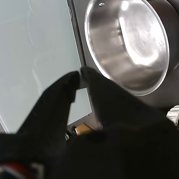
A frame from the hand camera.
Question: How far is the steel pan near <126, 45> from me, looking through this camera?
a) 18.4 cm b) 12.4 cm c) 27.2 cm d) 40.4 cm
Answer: d) 40.4 cm

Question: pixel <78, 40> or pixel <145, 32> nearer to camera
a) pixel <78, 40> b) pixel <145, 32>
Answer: b) pixel <145, 32>

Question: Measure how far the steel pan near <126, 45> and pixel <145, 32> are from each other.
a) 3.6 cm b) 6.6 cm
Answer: b) 6.6 cm

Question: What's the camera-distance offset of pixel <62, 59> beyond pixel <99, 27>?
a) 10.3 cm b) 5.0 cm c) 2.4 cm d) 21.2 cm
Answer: d) 21.2 cm

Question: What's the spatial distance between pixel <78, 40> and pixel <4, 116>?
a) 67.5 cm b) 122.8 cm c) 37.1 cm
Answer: c) 37.1 cm

